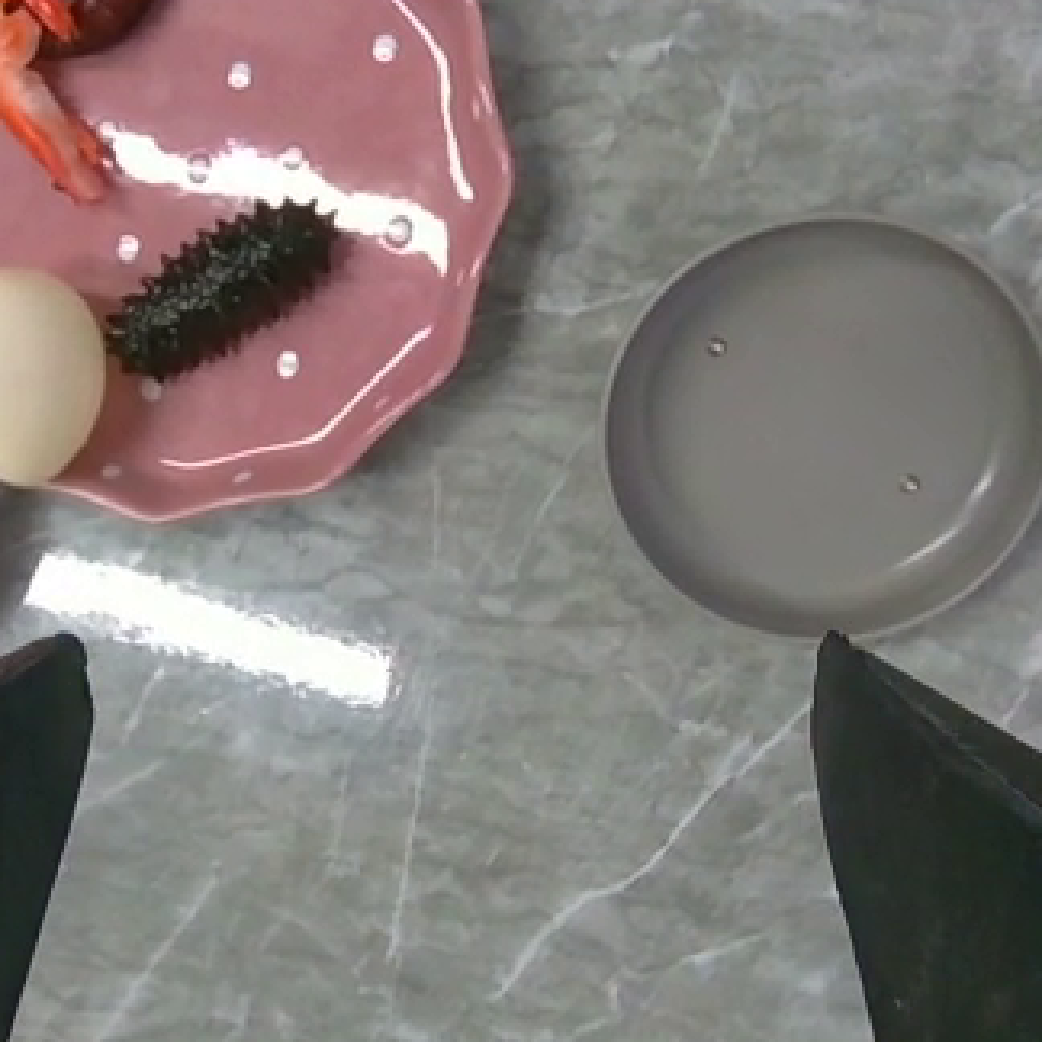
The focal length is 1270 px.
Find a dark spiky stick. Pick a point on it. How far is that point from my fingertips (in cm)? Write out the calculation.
Where the fingertips would meet: pixel (442, 668), depth ≈ 14.9 cm
Dark spiky stick: pixel (226, 281), depth ≈ 34.7 cm
Ahead = object depth - fingertip depth = 34.7 - 14.9 = 19.8 cm
Right of the fingertips ≈ -6.6 cm
Down from the fingertips ≈ -8.1 cm
Distance = √(ahead² + right² + down²) = √(19.8² + (-6.6)² + (-8.1)²) = 22.4 cm
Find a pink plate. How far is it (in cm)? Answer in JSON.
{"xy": [397, 65], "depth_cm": 35.3}
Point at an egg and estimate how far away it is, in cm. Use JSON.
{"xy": [20, 368], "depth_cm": 34.4}
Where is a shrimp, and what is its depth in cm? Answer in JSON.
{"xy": [24, 62], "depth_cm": 36.4}
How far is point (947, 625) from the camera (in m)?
0.344
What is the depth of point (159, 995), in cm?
40.0
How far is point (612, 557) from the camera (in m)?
0.361
